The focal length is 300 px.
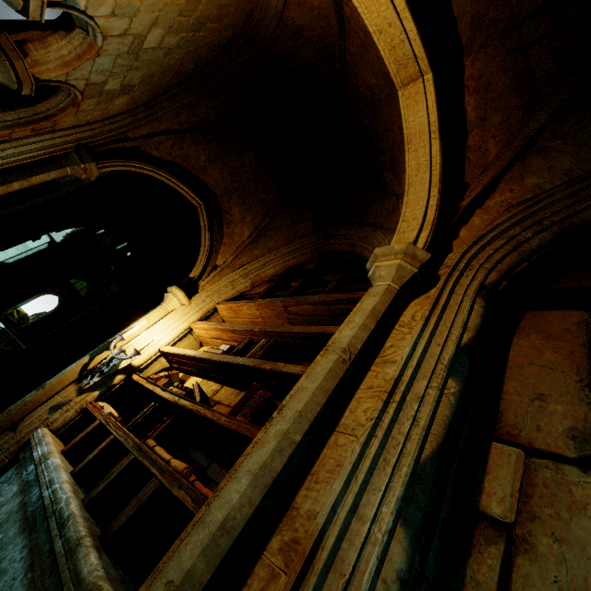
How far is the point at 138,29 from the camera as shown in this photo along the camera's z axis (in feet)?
9.11

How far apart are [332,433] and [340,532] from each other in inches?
15.5

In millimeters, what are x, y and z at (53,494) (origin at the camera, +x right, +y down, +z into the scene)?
(-1834, 1506, 2236)

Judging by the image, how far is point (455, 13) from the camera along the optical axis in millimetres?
2666

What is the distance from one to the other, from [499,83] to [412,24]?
122 cm

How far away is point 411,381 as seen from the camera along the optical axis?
156cm

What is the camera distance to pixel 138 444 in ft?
8.25

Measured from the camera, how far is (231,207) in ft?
19.1

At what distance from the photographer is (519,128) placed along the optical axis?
2877mm

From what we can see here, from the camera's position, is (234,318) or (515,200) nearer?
(515,200)

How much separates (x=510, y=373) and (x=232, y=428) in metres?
1.96

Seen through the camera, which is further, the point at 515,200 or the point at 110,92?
the point at 110,92

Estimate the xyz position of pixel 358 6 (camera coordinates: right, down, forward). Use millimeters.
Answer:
(493, -2251, 2305)

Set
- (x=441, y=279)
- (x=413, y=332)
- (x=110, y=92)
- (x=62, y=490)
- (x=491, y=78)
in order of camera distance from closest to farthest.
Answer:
(x=413, y=332) → (x=441, y=279) → (x=62, y=490) → (x=491, y=78) → (x=110, y=92)

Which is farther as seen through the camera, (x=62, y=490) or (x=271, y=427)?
(x=62, y=490)

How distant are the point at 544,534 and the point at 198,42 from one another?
200 inches

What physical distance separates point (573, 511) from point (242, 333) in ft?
10.3

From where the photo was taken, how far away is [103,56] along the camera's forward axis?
2906mm

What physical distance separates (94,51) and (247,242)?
334 cm

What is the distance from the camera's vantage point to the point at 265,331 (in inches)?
132

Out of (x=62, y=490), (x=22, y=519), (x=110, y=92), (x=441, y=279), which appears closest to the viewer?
(x=441, y=279)

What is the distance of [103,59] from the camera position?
2951mm

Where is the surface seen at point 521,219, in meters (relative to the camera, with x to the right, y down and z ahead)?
(1.91, -0.64, 2.49)
